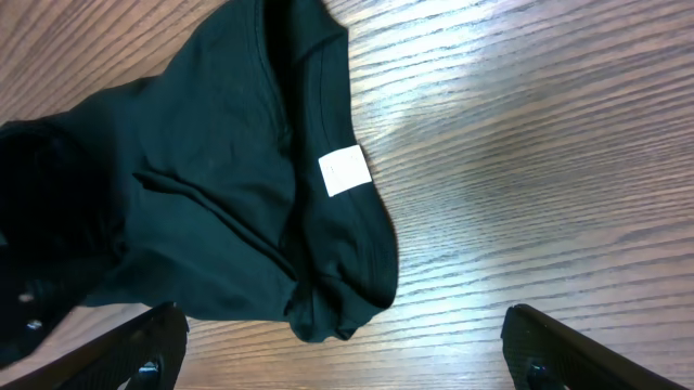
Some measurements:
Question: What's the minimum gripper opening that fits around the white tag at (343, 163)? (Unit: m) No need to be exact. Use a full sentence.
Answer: The width of the white tag at (343, 163) is 0.03m.

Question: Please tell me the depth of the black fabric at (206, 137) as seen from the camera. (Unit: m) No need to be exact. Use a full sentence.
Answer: The distance from the camera to the black fabric at (206, 137) is 0.23m.

